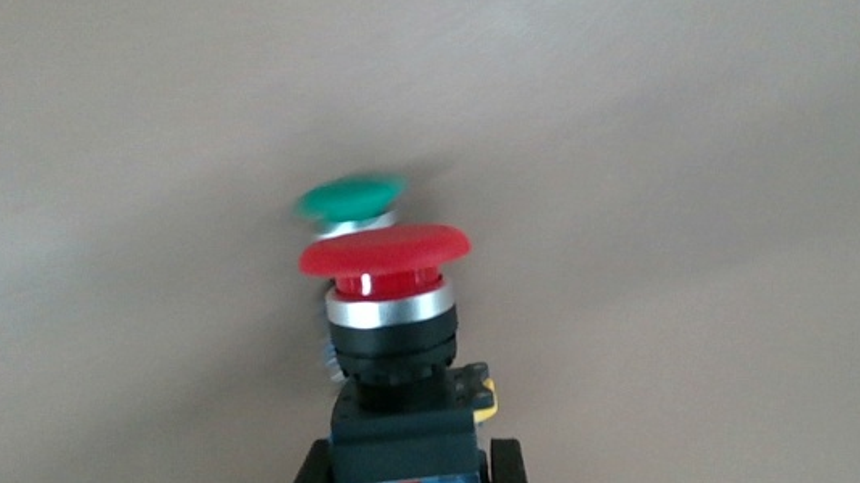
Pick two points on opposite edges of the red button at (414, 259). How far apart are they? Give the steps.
Real size ≈ 3.7 cm
Edges: (317, 275), (470, 250)
Apparent size = √((470 - 317)² + (275 - 250)²) = 155 px
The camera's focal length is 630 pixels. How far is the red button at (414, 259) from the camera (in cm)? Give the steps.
Depth = focal length · real size / apparent size = 630 · 3.7 / 155 = 15.0 cm
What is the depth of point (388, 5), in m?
0.241
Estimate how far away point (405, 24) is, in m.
0.243
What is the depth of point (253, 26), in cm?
24.1
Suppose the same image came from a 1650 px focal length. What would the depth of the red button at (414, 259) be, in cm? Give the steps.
Depth = focal length · real size / apparent size = 1650 · 3.7 / 155 = 39.4 cm
